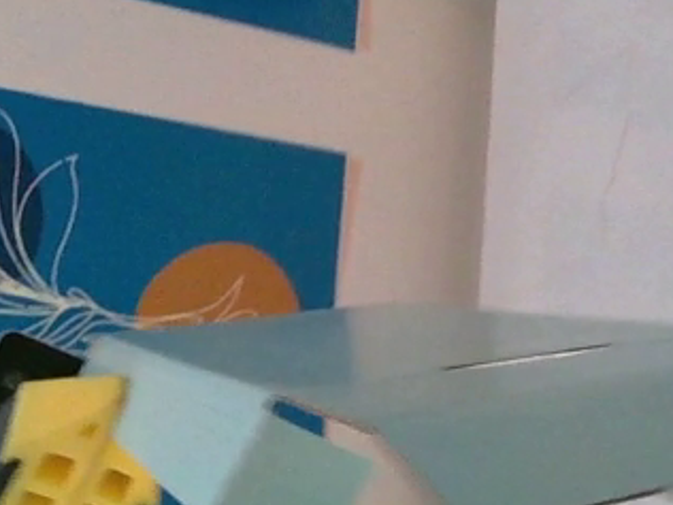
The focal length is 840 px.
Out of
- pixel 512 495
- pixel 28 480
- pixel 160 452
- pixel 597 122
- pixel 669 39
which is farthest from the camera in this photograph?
pixel 597 122

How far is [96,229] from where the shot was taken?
29.68 inches

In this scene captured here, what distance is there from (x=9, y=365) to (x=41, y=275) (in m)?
0.412

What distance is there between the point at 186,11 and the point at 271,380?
676 millimetres

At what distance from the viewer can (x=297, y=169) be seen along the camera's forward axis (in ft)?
2.727

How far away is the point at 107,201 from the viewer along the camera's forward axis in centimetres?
76.0

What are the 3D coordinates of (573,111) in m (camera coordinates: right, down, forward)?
(0.207, -0.122, 0.722)

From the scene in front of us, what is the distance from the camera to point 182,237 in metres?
0.780

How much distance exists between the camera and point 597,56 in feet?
2.312

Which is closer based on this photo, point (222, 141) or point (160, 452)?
point (160, 452)

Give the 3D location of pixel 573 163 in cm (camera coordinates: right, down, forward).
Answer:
(20.5, -7.7, 71.2)

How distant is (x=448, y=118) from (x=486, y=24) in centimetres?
12.5

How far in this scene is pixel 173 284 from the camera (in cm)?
77.3

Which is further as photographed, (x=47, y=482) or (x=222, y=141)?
(x=222, y=141)

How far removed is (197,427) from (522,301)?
589 millimetres

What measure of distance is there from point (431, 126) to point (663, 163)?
12.67 inches

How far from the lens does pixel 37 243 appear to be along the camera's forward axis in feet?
2.406

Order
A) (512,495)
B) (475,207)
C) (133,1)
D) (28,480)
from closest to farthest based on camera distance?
1. (512,495)
2. (28,480)
3. (133,1)
4. (475,207)

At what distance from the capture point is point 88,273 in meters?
0.746

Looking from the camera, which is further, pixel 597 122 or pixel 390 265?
pixel 390 265

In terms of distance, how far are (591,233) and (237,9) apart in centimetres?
40.4

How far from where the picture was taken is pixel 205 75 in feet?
2.650

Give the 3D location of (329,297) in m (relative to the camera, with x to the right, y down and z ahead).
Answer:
(-0.006, 0.044, 0.828)
